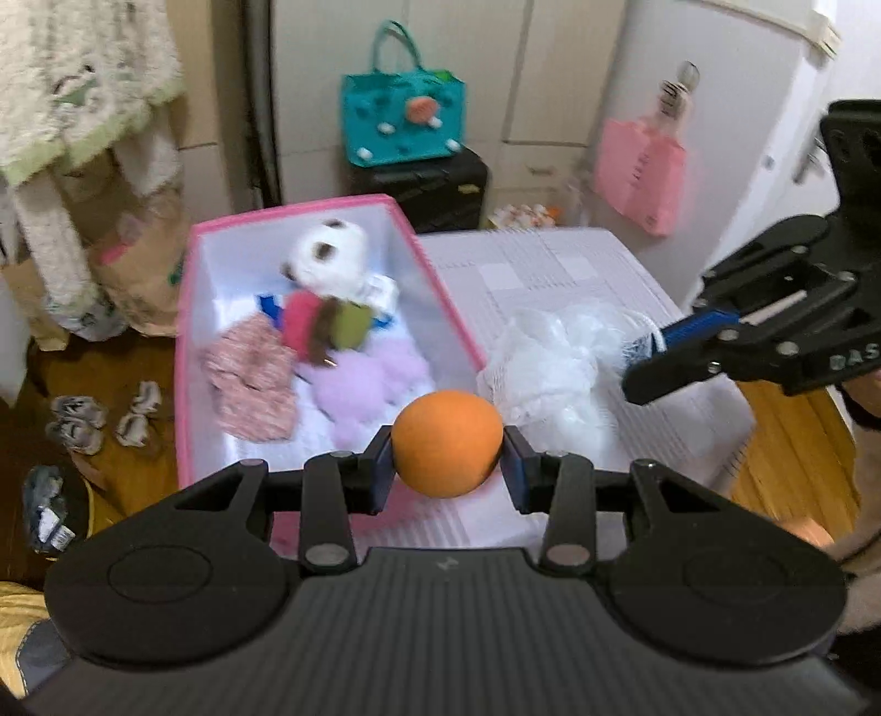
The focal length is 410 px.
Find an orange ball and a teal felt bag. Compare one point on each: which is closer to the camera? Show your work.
Orange ball: at (447, 433), depth ≈ 13.0 cm
Teal felt bag: at (380, 135), depth ≈ 88.0 cm
Depths: 13.0 < 88.0
Closer: orange ball
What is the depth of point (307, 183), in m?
1.075
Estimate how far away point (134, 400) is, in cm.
94.1
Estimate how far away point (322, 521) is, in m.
0.071
